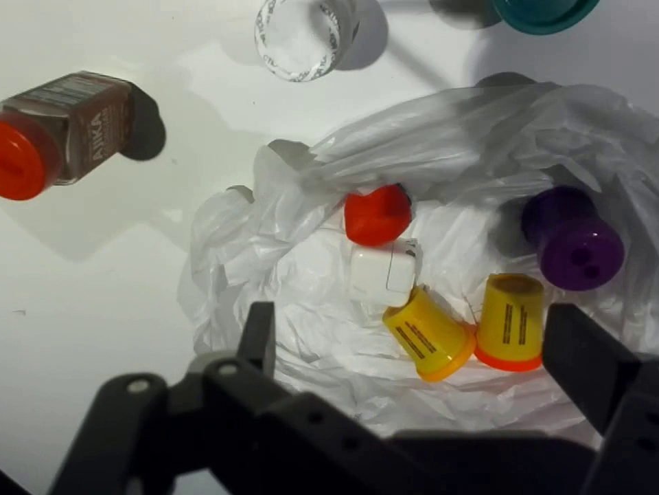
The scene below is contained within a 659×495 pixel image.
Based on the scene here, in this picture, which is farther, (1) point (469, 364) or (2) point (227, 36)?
(1) point (469, 364)

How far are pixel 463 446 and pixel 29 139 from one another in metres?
0.246

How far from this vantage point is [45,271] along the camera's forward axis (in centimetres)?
42.6

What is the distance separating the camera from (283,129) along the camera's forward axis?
13.23 inches

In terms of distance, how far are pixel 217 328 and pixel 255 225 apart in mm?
109

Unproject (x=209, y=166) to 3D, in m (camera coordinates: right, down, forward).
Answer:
(-0.085, -0.057, 0.357)

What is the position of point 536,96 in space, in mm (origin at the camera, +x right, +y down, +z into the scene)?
(108, -78, 266)

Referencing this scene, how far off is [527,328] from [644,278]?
0.076m

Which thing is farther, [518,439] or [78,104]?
[78,104]

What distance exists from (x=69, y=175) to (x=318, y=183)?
0.139 m

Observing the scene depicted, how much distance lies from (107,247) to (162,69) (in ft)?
0.516

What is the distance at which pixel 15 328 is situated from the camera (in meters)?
0.468

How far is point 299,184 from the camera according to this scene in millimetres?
290

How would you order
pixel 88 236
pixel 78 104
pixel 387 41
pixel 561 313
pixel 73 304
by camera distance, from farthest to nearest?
1. pixel 73 304
2. pixel 88 236
3. pixel 387 41
4. pixel 78 104
5. pixel 561 313

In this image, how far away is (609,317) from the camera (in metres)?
0.350

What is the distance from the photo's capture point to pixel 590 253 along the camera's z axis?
0.960ft

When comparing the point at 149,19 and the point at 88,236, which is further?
the point at 88,236

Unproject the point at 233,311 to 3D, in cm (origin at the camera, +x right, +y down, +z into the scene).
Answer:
(-7.5, 4.9, 38.9)

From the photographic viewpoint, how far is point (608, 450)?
0.273 ft

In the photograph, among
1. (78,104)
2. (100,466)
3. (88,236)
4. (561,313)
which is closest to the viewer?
(100,466)

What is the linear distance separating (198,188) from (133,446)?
0.970 feet

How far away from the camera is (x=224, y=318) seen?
0.383 m

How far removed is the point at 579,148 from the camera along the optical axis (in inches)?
10.56
